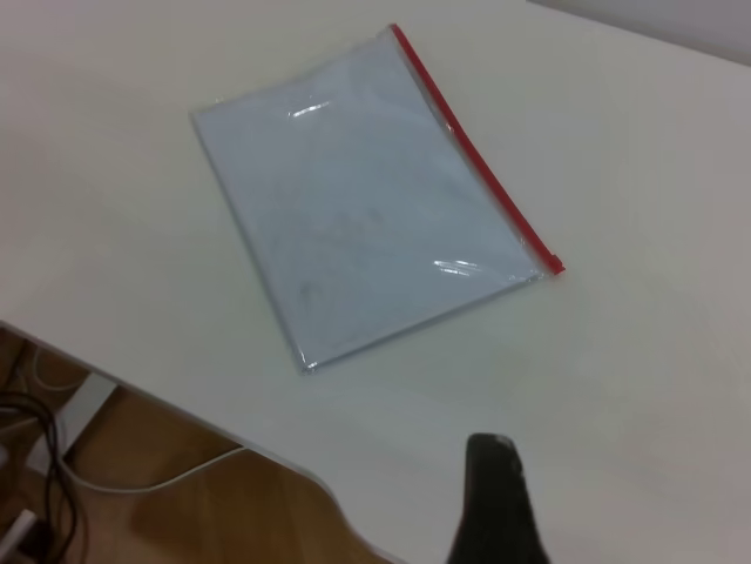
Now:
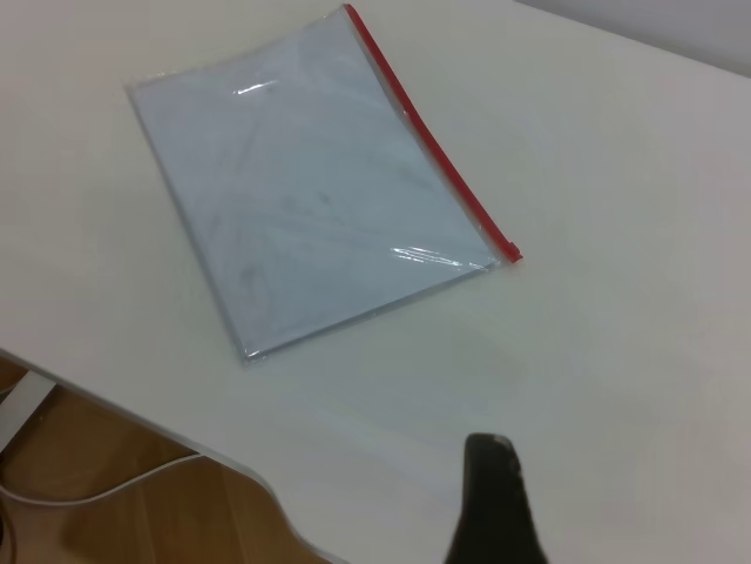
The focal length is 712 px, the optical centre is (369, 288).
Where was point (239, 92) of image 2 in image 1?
[294, 114]
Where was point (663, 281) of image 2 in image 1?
[702, 291]
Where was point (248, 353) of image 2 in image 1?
[307, 364]
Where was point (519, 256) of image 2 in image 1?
[561, 268]
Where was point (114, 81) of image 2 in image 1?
[177, 107]
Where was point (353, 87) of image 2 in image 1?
[400, 106]
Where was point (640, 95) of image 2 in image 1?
[680, 105]
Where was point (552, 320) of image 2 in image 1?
[593, 330]
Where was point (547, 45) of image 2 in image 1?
[588, 56]
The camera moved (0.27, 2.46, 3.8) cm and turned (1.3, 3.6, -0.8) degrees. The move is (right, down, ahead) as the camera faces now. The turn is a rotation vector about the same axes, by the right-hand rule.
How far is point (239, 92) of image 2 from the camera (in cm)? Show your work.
Same point in image 1: (294, 114)
Lens distortion: small
With the camera's turn undone = (294, 114) rotated by (-1.3, -3.6, 0.8) degrees = (251, 128)
Shift in y = 128 - 92 = 36 px
Pixels from centre = 128 - 288 = -160 px
Depth = (focal length * move down - pixels from centre * move ahead) / shift = (712 * 2.46 - (-160) * 3.8) / 36 = (1751.52 - (-608)) / 36 = 2359.52 / 36 = 65.5 cm
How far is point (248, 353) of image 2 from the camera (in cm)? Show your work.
Same point in image 1: (307, 364)
Lens distortion: small
With the camera's turn undone = (307, 364) rotated by (-1.3, -3.6, 0.8) degrees = (260, 380)
Shift in y = 380 - 353 = 27 px
Pixels from centre = 380 - 288 = 92 px
Depth = (focal length * move down - pixels from centre * move ahead) / shift = (712 * 2.46 - 92 * 3.8) / 27 = (1751.52 - 349.6) / 27 = 1401.92 / 27 = 51.9 cm
